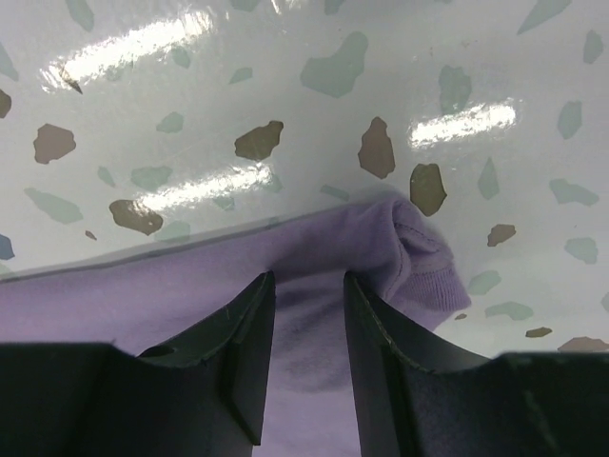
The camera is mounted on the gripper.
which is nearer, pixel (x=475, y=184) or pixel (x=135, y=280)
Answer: Pixel (x=475, y=184)
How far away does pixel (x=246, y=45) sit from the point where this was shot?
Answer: 11.1cm
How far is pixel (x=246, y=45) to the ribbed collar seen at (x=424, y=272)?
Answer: 10.3cm
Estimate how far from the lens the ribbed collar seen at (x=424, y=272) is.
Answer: 14.7cm
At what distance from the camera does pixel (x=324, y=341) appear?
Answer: 17.4cm
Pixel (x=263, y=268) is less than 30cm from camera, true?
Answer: Yes
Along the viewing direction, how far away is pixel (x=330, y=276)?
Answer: 15.3cm
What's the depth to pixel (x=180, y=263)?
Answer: 15.7cm
